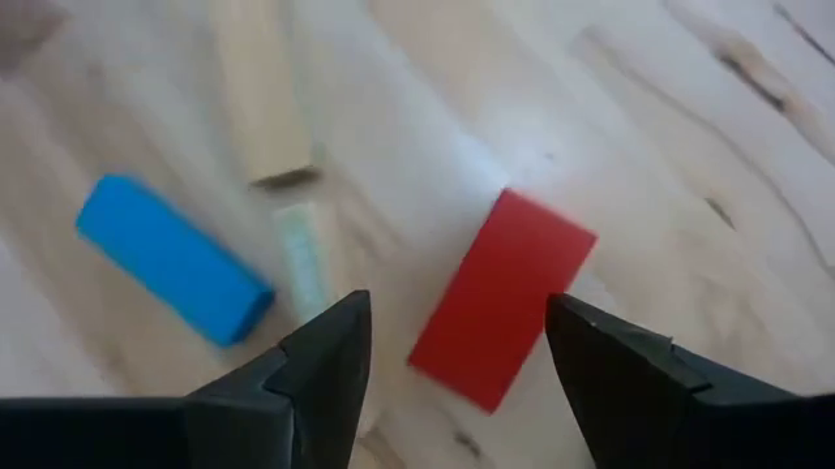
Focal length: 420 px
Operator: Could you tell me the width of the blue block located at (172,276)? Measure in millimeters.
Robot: Approximately 28 millimeters
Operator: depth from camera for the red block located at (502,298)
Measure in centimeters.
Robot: Approximately 12.3 centimeters
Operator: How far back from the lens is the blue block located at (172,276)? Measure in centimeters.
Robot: Approximately 15.3 centimeters
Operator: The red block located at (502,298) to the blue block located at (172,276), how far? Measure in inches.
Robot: Approximately 4.6 inches
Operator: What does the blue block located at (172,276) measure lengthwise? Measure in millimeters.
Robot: Approximately 80 millimeters
